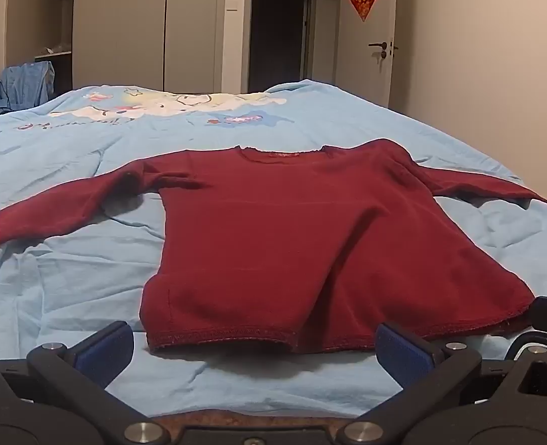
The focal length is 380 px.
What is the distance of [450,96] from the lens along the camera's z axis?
2.19 metres

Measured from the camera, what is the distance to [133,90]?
1.76 metres

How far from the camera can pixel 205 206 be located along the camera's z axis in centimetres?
45.1

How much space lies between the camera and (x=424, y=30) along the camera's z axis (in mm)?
2363

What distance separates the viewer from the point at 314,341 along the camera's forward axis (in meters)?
0.27

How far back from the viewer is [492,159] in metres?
0.77

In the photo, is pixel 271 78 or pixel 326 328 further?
pixel 271 78

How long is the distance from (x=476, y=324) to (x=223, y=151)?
0.54 m

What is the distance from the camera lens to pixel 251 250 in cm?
36.4

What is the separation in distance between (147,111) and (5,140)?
561 mm

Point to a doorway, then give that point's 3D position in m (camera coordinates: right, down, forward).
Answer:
[285, 13], at (0.177, -2.600, 4.203)

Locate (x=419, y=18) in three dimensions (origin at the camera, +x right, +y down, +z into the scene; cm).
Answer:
(111.1, -153.0, 239.0)

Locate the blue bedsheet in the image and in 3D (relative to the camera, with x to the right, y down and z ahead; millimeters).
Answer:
(49, 290), at (-201, 60, 295)

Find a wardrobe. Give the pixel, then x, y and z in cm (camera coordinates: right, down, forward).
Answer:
(145, 3), at (-102.1, -179.7, 258.3)

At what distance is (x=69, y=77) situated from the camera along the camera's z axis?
9.057 feet

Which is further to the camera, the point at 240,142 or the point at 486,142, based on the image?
the point at 486,142

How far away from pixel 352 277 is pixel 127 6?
3145 mm

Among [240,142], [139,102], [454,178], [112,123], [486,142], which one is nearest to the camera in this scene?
[454,178]

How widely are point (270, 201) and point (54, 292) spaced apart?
278mm

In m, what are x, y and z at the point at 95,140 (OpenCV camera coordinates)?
(-0.397, -0.188, 0.770)
